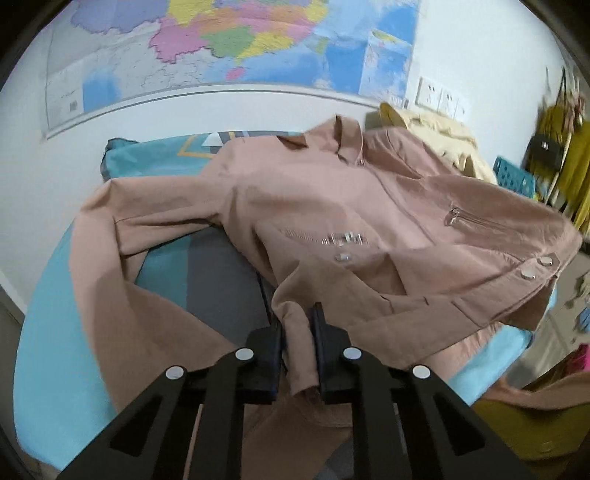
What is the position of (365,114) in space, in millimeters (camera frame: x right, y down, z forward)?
(178, -345, 458)

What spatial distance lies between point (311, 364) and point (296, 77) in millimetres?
492

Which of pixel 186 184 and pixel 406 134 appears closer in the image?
pixel 186 184

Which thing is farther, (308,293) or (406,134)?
(406,134)

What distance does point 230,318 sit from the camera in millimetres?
180

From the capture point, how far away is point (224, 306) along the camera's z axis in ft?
0.612

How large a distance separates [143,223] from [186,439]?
0.685ft

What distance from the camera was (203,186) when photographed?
0.708ft

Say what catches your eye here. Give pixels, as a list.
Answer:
- pink jacket [332,207]
- blue basket [513,177]
- teal sheet [48,332]

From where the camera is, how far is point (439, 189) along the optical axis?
1.009 ft

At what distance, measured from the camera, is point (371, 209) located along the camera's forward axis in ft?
0.956

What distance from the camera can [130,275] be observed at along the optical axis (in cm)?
18.3

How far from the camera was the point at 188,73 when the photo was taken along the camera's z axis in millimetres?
306

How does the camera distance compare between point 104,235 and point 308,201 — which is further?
point 308,201

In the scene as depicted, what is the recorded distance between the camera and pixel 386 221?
27.5 cm

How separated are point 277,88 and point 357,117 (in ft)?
0.686

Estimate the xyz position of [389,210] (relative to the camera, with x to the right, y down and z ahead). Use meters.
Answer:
(0.137, -0.065, 0.299)

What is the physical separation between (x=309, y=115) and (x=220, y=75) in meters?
0.216
